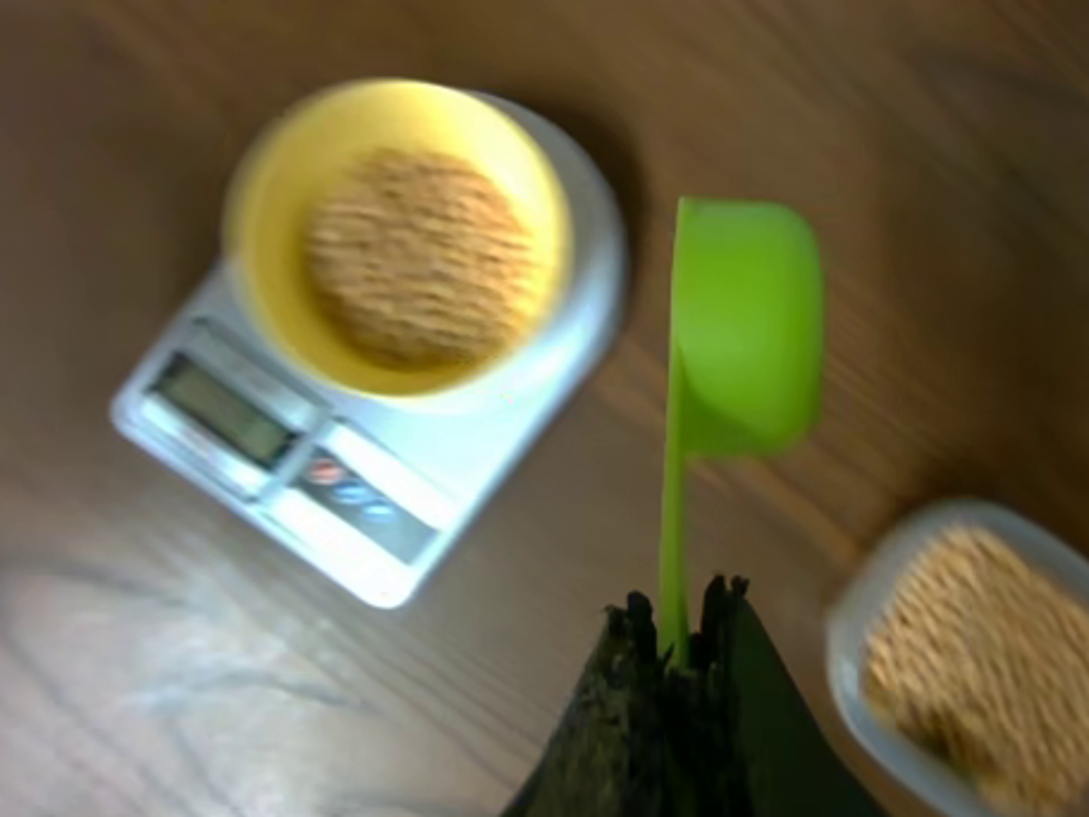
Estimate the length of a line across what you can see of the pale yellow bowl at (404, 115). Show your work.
Physical size ≈ 12.1 cm
Opposite edges: (249, 308), (546, 160)
Apparent size = √((546 − 249)² + (308 − 160)²) = 332 px
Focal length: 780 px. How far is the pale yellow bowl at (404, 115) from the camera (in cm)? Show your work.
Distance = focal length × physical size / apparent size = 780 × 12.1 / 332 = 28.4 cm
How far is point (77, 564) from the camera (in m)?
0.347
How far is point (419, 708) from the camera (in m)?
0.365
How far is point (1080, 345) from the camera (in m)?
0.413
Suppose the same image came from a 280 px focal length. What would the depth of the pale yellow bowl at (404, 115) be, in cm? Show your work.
Distance = focal length × physical size / apparent size = 280 × 12.1 / 332 = 10.2 cm
